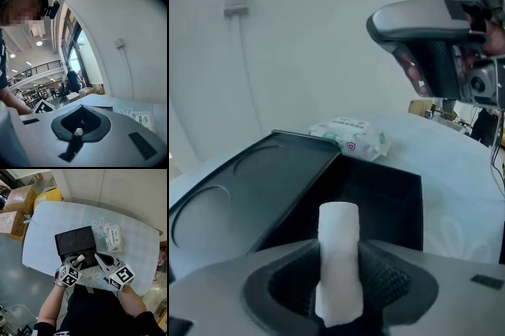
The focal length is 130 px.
Input: i need the depth for the cylinder seen at column 338, row 261
[A] 8.1 centimetres
[B] 4.8 centimetres
Output: A
Input: Need depth of pixel column 260, row 131 from the camera.
[A] 52.7 centimetres
[B] 29.8 centimetres
Output: A
Input: Compared with pixel column 365, row 171, is pixel column 327, row 71 closer to the camera?
[A] Yes
[B] No
Output: B
